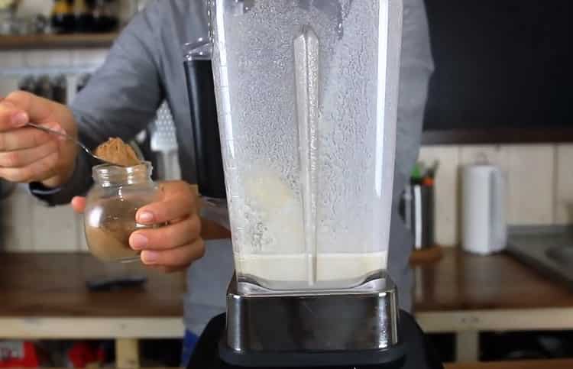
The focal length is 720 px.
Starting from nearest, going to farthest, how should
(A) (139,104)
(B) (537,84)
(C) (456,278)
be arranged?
(A) (139,104) < (C) (456,278) < (B) (537,84)

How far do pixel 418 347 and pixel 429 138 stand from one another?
1.31 meters

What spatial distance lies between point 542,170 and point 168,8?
3.97 ft

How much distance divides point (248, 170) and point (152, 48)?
0.52 meters

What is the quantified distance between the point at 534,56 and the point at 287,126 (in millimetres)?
1432

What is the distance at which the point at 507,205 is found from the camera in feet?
6.18

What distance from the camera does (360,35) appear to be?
0.55 metres

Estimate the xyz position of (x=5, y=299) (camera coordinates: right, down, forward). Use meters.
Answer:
(-0.57, 0.23, 1.47)

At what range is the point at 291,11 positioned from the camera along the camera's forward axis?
1.80 feet

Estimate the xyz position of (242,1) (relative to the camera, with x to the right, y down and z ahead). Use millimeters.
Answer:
(-34, -141, 552)

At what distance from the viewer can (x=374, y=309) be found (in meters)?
0.56

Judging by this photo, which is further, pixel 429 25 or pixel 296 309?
pixel 429 25

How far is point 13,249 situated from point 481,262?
1.23 metres

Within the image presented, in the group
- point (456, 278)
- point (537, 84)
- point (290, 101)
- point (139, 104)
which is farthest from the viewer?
point (537, 84)

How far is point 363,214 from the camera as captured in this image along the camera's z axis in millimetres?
577

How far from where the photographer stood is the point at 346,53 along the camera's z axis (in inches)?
21.7

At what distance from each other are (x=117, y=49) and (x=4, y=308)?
646 millimetres

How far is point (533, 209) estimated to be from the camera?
1891 mm

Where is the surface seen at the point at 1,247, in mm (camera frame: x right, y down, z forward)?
(-776, 172, 1949)

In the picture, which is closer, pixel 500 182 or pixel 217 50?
pixel 217 50

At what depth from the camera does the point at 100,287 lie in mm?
1520

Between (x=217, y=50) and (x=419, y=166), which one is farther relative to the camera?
(x=419, y=166)

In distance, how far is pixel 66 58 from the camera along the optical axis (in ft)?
6.26
